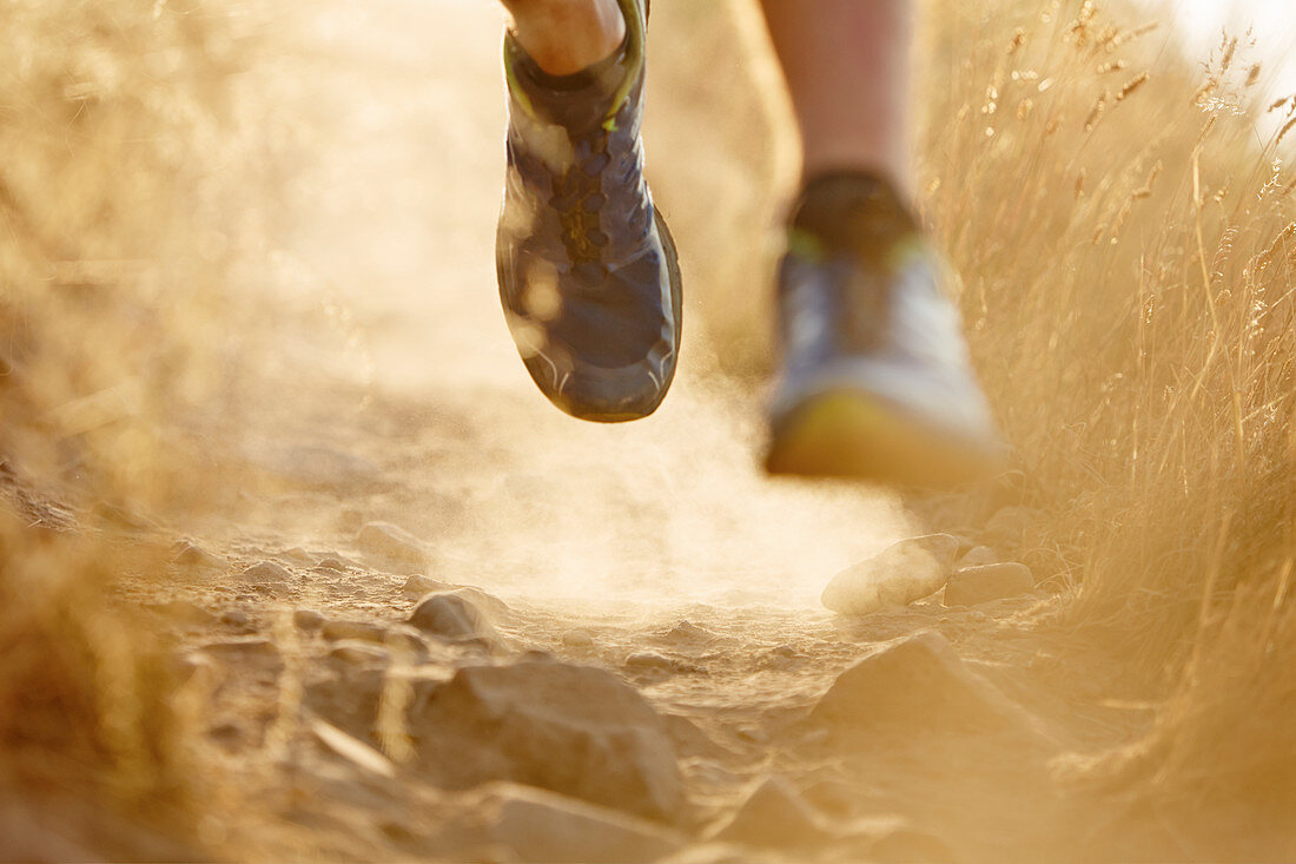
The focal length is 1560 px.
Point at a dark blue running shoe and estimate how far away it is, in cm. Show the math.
Pixel: (872, 348)
Edges: (828, 177), (906, 482)
Size in pixels = √((906 − 828)² + (482 − 177)²) = 315 px
Real size ≈ 16.0 cm
Depth = focal length × real size ÷ size in pixels = 1560 × 16.0 ÷ 315 = 79.2 cm
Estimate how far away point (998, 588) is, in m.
1.02
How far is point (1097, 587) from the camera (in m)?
0.92
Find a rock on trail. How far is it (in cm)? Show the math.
Pixel: (549, 736)
Edges: (415, 707), (674, 762)
Size in pixels = √((674 − 415)² + (762 − 707)²) = 265 px
Real size ≈ 12.2 cm
Depth = focal length × real size ÷ size in pixels = 1560 × 12.2 ÷ 265 = 71.8 cm
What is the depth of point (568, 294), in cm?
95.7
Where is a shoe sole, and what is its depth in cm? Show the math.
Pixel: (873, 446)
Edges: (775, 433), (1003, 466)
Size in pixels = √((1003 − 775)² + (466 − 433)²) = 230 px
Real size ≈ 11.1 cm
Depth = focal length × real size ÷ size in pixels = 1560 × 11.1 ÷ 230 = 75.3 cm
